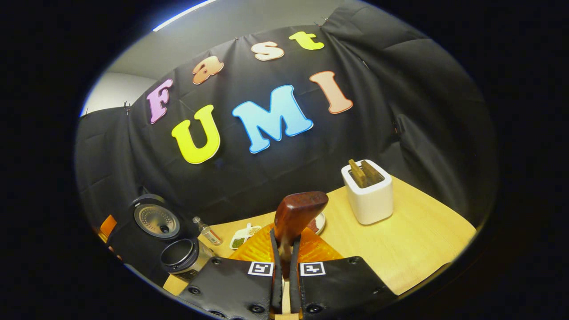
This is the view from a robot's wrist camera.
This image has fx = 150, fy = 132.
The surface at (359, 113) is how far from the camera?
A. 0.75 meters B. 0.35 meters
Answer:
A
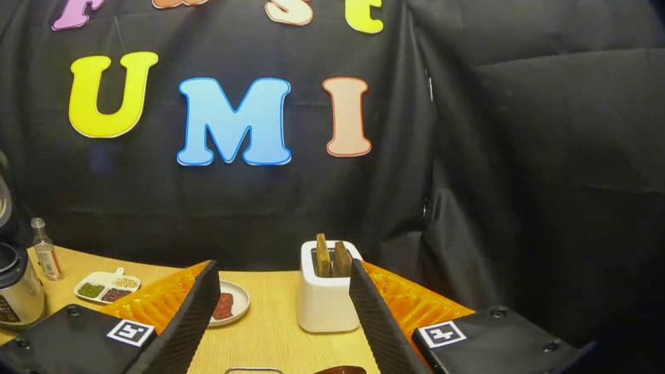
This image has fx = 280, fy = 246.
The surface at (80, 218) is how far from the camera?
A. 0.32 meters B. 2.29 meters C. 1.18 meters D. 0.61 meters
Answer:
D
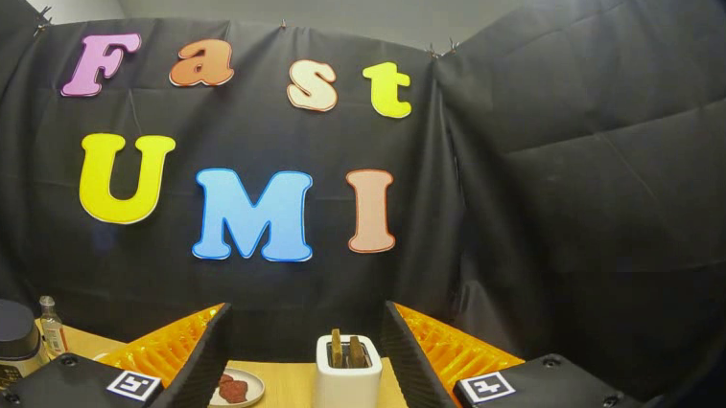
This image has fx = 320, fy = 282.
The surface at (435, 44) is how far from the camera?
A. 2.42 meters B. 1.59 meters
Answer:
B
